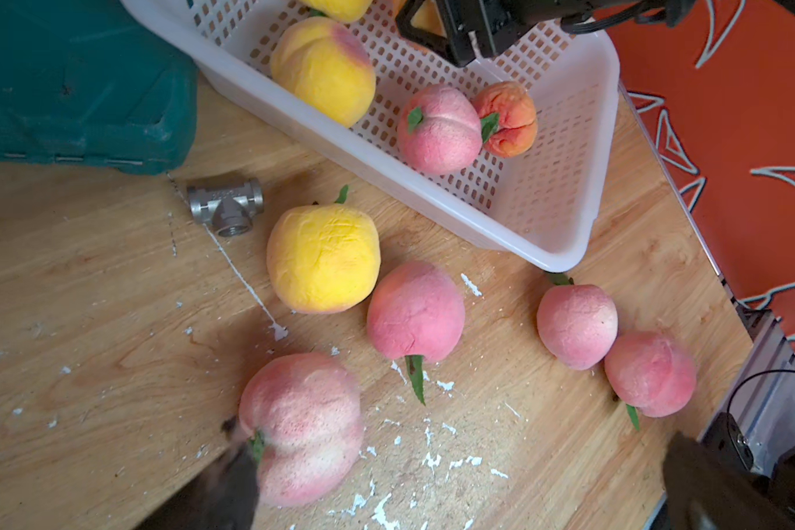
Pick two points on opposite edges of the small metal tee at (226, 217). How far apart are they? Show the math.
Real size ≈ 3.3 cm
Edge pixels: (223, 187), (228, 237)
Size in the image = sqrt((228 - 223)^2 + (237 - 187)^2) = 50 px
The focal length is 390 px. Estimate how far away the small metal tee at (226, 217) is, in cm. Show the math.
Depth = focal length * real size / size in the image = 390 * 3.3 / 50 = 25.7 cm
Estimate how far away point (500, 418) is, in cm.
37.3
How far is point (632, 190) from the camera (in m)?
0.530
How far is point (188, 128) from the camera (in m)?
0.263
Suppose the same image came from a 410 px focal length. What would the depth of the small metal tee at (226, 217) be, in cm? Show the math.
Depth = focal length * real size / size in the image = 410 * 3.3 / 50 = 27.1 cm
